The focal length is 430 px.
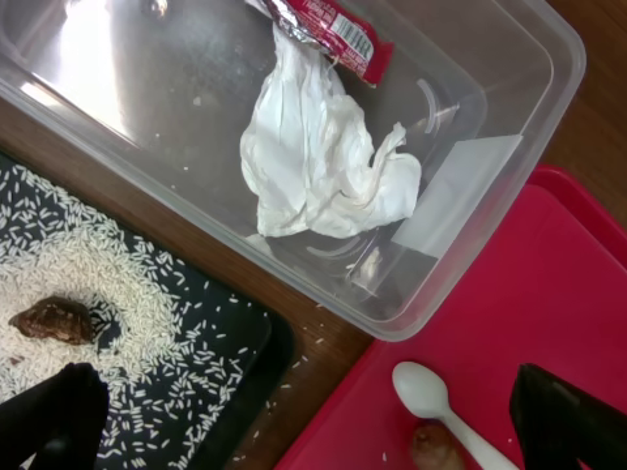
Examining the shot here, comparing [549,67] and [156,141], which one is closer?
[549,67]

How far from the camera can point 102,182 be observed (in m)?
0.270

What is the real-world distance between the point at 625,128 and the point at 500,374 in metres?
0.225

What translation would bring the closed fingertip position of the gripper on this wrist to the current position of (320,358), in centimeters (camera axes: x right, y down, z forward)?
(0.7, 5.6, 21.3)

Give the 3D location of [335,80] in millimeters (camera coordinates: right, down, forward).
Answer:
(14, -100, 275)

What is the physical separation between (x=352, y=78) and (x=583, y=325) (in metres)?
0.274

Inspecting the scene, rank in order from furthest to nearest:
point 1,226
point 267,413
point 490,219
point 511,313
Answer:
point 511,313, point 267,413, point 1,226, point 490,219

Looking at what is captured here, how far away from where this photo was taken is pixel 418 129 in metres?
0.305

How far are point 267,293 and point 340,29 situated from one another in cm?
17.8

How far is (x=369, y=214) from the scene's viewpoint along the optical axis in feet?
0.917

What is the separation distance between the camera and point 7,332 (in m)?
0.261

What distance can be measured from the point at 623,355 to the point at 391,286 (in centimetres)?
25.5

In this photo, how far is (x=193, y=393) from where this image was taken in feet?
0.948

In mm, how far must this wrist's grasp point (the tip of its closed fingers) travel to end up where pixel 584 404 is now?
54

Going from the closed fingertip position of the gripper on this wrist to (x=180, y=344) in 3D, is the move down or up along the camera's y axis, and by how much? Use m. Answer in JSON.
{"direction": "down", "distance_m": 0.040}

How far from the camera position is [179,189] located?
273 millimetres

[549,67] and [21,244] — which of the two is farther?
[21,244]

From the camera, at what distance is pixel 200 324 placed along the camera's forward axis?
0.939ft

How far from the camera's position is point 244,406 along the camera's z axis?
0.976 ft

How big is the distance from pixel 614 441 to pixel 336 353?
25.5 centimetres

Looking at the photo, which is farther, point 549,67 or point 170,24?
point 170,24

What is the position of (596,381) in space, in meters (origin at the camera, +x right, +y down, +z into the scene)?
(0.238, 0.124, 0.356)

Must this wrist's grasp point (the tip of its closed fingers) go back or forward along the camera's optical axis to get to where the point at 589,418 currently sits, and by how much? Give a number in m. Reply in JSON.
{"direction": "back", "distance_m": 0.025}

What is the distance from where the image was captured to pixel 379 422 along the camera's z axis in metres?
0.318

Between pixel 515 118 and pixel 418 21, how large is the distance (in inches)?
3.94

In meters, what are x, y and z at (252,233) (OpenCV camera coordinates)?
(-0.041, -0.001, 0.283)

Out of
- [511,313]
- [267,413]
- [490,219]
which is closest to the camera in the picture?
[490,219]
